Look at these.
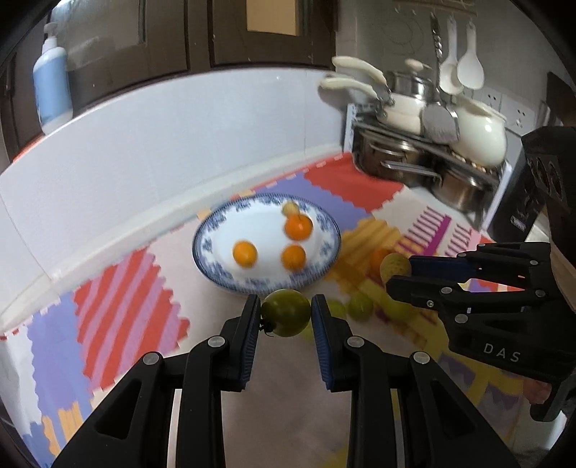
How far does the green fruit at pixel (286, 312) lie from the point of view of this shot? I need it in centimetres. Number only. 11.1
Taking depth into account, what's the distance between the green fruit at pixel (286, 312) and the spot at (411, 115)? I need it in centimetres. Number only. 48.7
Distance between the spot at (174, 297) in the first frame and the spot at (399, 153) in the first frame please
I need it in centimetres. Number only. 49.8
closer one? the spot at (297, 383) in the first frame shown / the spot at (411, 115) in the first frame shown spot at (297, 383) in the first frame shown
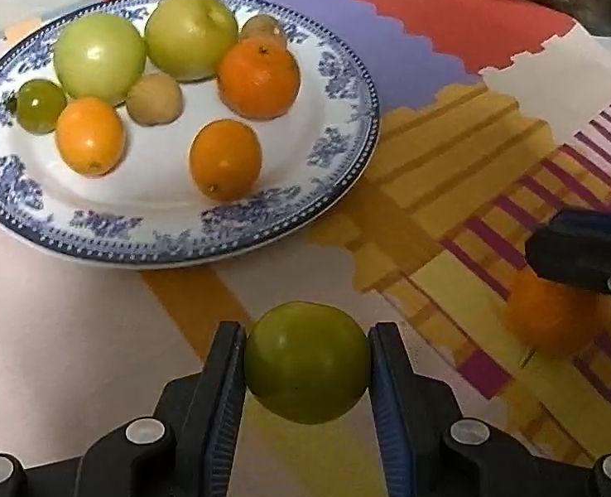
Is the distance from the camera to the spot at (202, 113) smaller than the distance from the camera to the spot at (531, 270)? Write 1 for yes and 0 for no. 0
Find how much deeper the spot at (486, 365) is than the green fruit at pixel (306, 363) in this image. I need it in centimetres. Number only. 8.1
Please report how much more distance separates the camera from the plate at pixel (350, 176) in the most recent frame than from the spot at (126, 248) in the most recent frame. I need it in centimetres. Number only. 3.4
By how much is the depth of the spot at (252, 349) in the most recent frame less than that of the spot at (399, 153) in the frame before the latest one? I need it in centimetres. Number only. 29.7
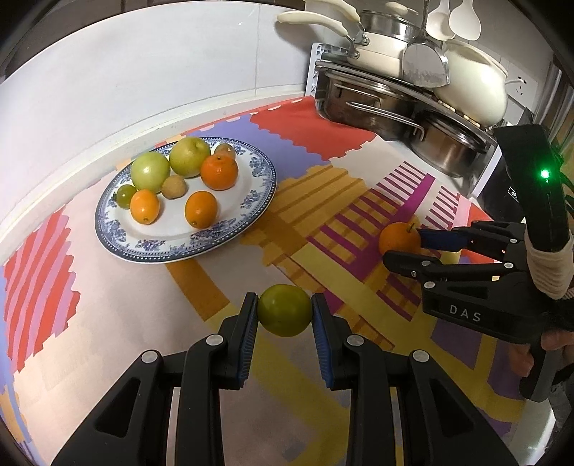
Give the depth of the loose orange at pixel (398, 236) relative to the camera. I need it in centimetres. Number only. 17.1
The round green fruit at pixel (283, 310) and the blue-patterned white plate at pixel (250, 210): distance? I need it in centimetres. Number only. 12.0
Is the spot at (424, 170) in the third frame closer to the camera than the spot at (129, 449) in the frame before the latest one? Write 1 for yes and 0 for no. 0
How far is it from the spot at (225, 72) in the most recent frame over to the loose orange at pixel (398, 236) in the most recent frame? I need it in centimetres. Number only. 36.1
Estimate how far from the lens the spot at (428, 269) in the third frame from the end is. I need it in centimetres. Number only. 14.3
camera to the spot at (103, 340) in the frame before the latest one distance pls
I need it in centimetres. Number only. 17.6
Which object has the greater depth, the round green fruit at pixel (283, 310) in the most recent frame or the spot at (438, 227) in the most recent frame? spot at (438, 227) in the most recent frame
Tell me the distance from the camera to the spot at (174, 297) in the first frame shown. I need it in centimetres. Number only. 25.7
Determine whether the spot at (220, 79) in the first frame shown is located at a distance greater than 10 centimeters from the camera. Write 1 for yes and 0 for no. 1
